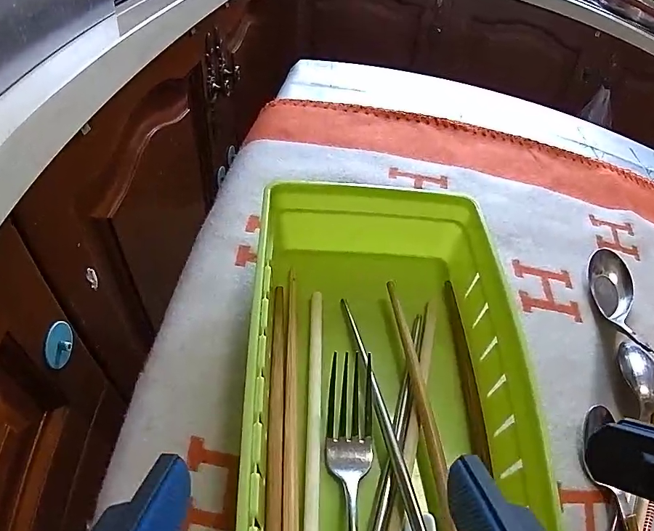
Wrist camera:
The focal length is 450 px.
[request] which is nearer, pixel (243, 46) or pixel (384, 14)
A: pixel (384, 14)
B: pixel (243, 46)
[reply] B
[request] Tell me how far into the scene pixel (203, 516) sits, measured from the camera.
A: 11.1 cm
B: 16.1 cm
C: 33.8 cm
D: 23.3 cm
[reply] B
[request] Between pixel (503, 78) and pixel (559, 11), what's the distance?
A: 11.8 cm
B: 40.2 cm
C: 74.2 cm
D: 21.8 cm
[reply] D
